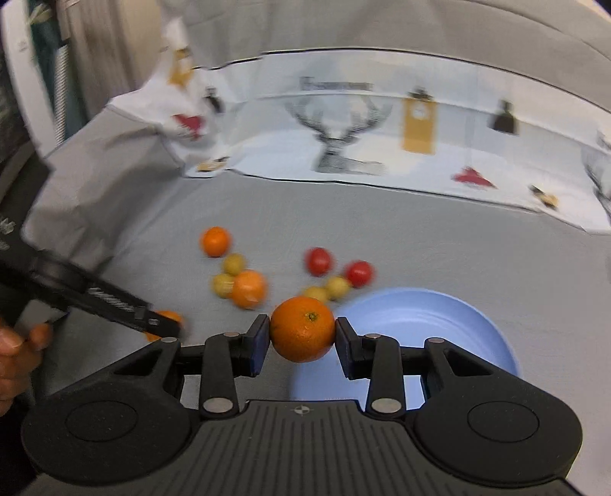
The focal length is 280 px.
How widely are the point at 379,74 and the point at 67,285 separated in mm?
543

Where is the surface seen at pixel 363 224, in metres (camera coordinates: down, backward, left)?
(-0.040, -0.371, -0.081)

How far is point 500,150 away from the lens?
42.0cm

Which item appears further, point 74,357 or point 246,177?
point 246,177

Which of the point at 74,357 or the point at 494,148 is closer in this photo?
the point at 74,357

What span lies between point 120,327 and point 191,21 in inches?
25.48

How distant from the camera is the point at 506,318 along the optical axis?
24.9 centimetres

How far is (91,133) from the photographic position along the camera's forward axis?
33.0 centimetres

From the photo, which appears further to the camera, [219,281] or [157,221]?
[157,221]

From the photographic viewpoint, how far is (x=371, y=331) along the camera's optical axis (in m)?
0.258

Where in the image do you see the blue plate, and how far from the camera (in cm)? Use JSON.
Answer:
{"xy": [439, 316], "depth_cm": 25.3}

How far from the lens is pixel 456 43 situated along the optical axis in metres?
0.346

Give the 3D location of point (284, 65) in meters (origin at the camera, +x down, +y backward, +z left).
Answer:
(-0.365, -0.463, 0.034)

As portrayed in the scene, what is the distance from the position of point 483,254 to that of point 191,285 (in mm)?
362

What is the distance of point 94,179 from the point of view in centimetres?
31.4

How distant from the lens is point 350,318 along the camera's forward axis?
256 millimetres

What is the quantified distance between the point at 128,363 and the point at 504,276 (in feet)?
1.205

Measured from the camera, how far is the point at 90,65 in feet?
2.051
